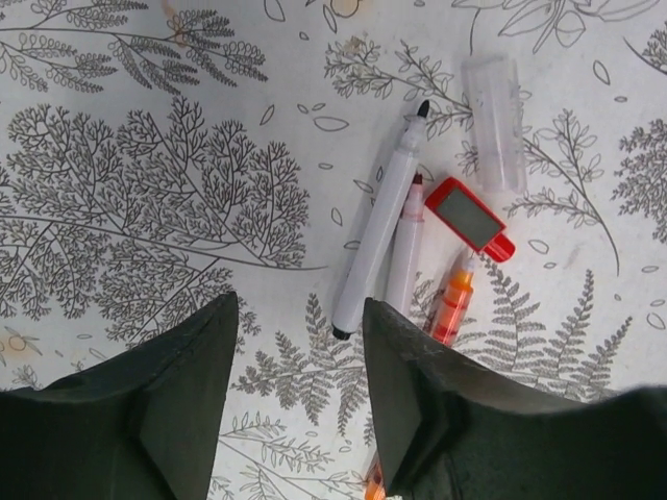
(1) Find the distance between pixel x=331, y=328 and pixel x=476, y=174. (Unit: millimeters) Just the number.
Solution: 77
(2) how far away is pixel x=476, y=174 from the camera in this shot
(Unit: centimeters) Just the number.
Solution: 15.8
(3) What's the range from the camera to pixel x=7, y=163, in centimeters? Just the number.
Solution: 14.7
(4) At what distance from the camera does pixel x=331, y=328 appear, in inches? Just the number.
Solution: 6.9
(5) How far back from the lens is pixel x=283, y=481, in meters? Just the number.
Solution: 0.201
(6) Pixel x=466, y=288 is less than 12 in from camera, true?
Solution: yes
